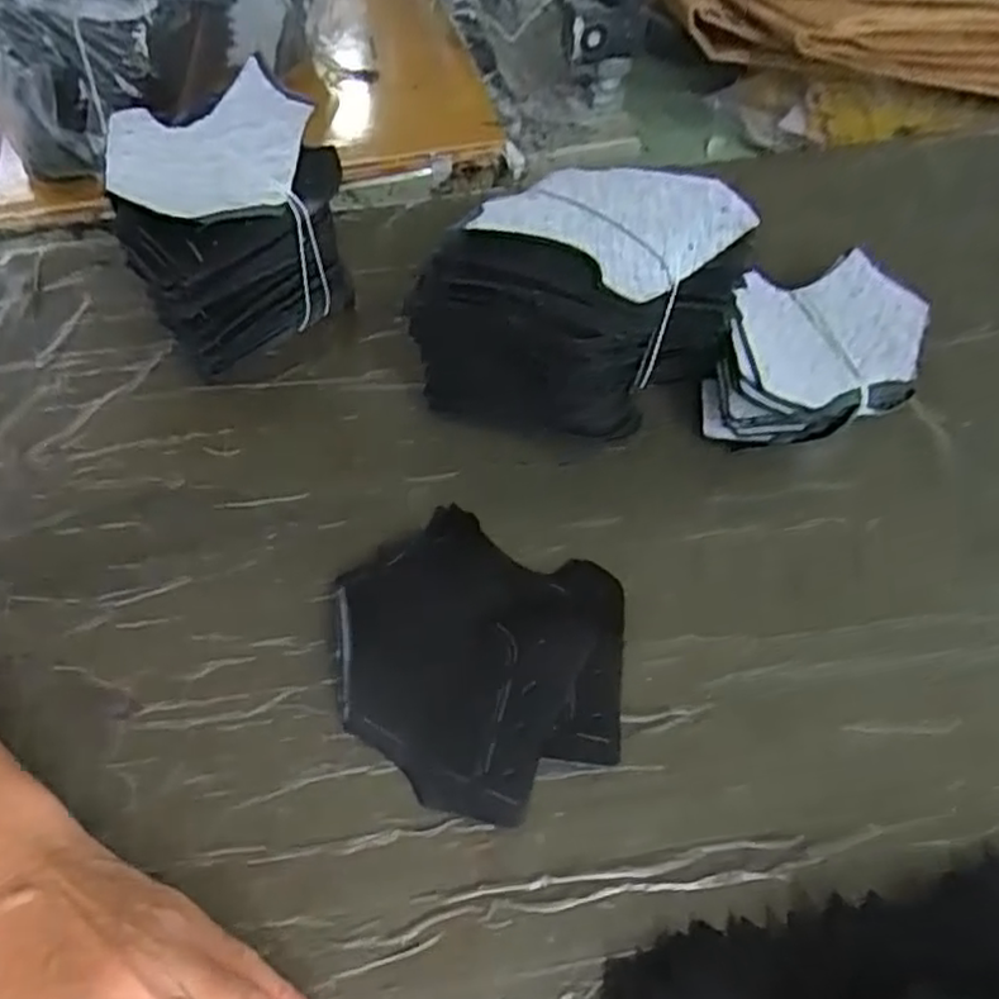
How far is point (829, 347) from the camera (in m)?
0.43
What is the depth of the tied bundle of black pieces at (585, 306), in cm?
42.9
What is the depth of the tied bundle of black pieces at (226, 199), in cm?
45.4
